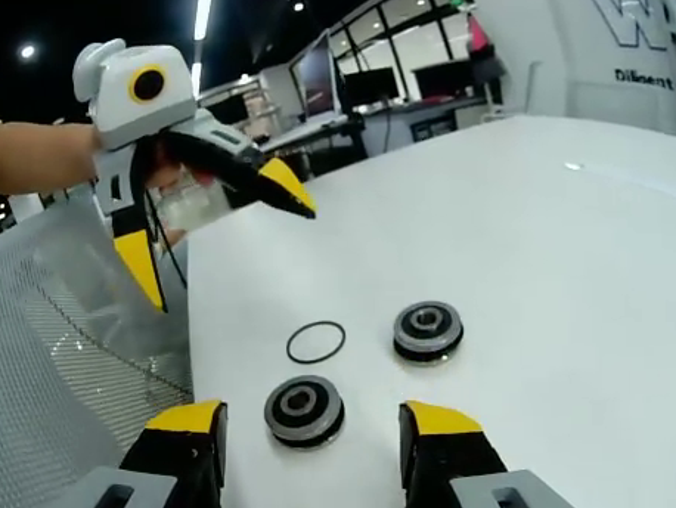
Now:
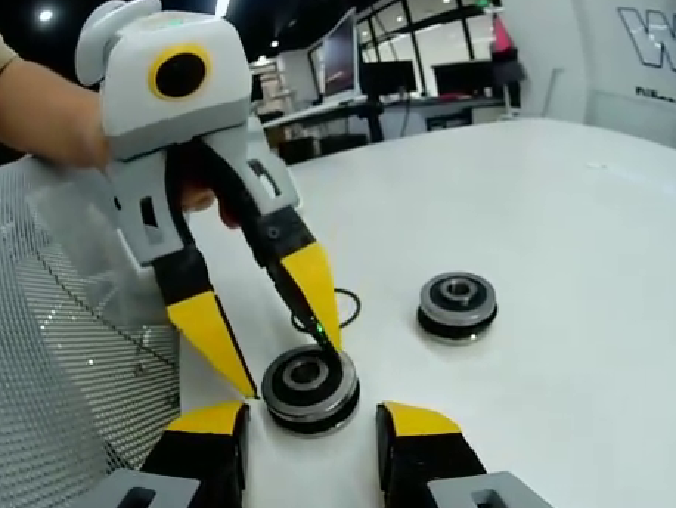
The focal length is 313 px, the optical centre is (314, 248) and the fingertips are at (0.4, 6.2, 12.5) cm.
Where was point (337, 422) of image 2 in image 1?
[328, 437]
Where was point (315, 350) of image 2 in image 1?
[305, 381]
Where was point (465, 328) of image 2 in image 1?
[435, 352]
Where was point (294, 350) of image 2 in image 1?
[289, 381]
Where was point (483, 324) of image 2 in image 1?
[451, 346]
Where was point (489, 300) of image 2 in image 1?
[454, 325]
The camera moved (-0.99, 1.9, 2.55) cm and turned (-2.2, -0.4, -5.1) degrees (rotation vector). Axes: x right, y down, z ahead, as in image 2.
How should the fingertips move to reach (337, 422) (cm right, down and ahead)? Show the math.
Same point in image 1: (328, 437)
Lens distortion: too large to triangulate
Estimated depth ≈ 11.5 cm
Right of the camera ≈ 1.0 cm
Down from the camera ≈ 7.2 cm
Offset = (right, down, depth) - fingertips = (1.0, 7.2, 11.5) - (0.4, 6.2, 12.5) = (0.6, 1.0, -1.0) cm
If I closed now, would that point be between the fingertips? maybe
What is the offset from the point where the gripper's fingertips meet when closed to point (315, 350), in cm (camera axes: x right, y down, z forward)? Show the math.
Same point in image 1: (305, 381)
Lens distortion: small
Corrected for the turn = (305, 381) rotated by (2.2, 0.4, 5.1) degrees = (296, 366)
Shift in x = 296 - 315 = -19 px
Pixels from centre = 296 - 314 = -18 px
Depth = (focal length · move right - pixels from centre · move ahead) / shift = (313 · (-0.99) - (-18) · 2.55) / (-19) = (-309.87 - (-45.9)) / (-19) = -263.97 / (-19) = 13.9 cm
Right of the camera ≈ 0.0 cm
Down from the camera ≈ 4.7 cm
Offset = (right, down, depth) - fingertips = (0.0, 4.7, 13.9) - (0.4, 6.2, 12.5) = (-0.4, -1.5, 1.4) cm
If I closed now, would that point be between the fingertips? maybe
